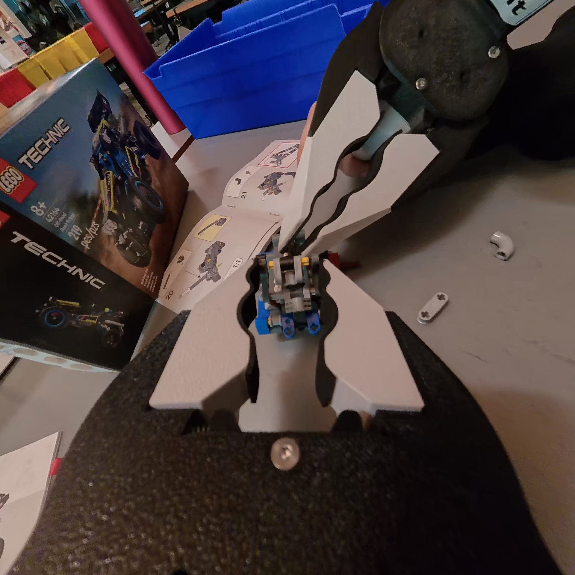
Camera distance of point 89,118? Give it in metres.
0.20 metres
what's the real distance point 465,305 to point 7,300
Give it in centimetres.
27 centimetres
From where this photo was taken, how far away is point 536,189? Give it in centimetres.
18 centimetres
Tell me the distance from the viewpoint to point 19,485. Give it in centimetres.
18 centimetres
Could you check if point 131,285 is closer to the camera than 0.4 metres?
yes
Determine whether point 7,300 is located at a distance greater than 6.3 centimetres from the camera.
yes
